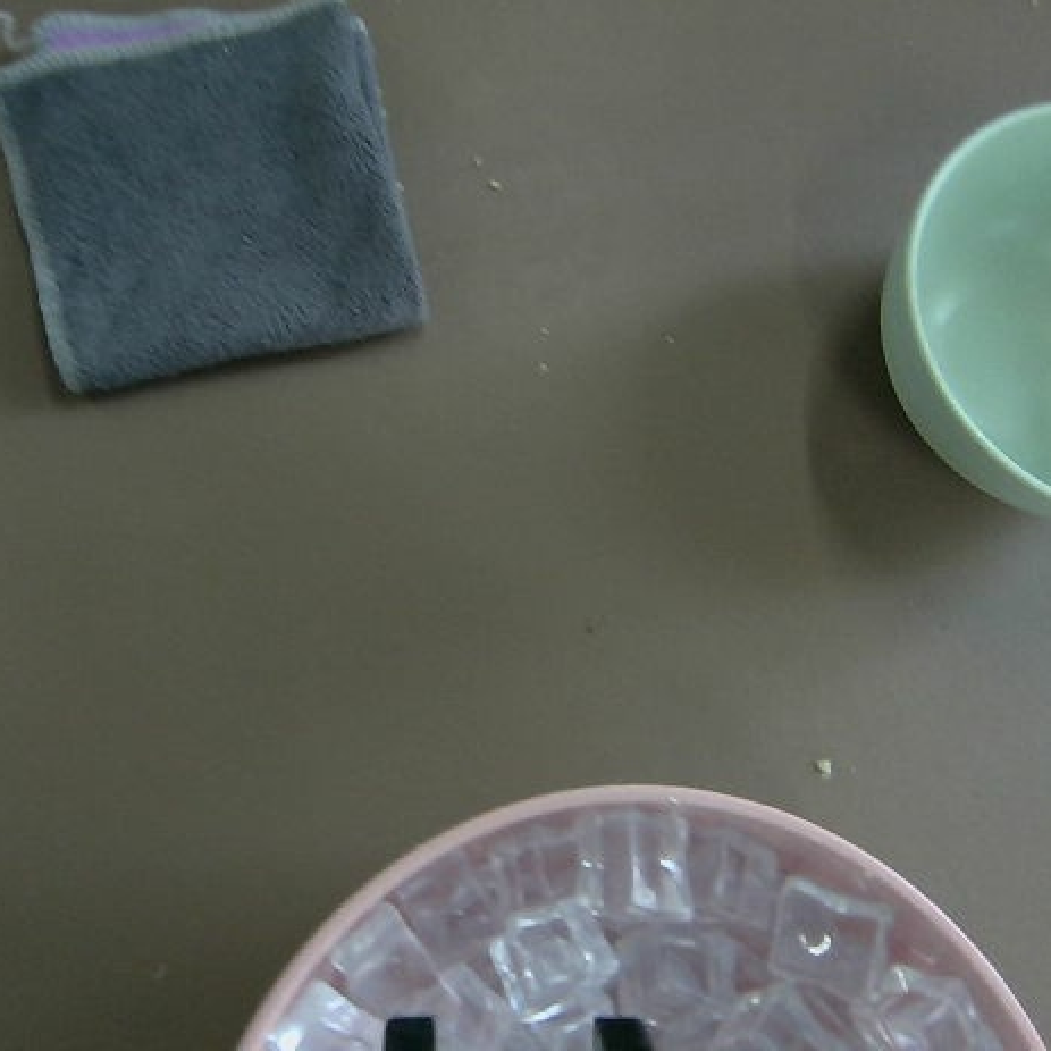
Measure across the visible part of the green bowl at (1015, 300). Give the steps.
Real span ≈ 12.2 cm
Opposite edges: (1014, 114), (1014, 505)
Span in the image = 505 - 114 = 391 px
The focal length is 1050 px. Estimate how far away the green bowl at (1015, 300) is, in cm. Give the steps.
Distance = focal length * real span / span in the image = 1050 * 12.2 / 391 = 32.8 cm
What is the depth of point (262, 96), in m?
0.361
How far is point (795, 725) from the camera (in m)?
0.342
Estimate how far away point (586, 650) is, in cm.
34.1
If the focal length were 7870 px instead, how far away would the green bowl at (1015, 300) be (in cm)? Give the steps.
Distance = focal length * real span / span in the image = 7870 * 12.2 / 391 = 245.6 cm
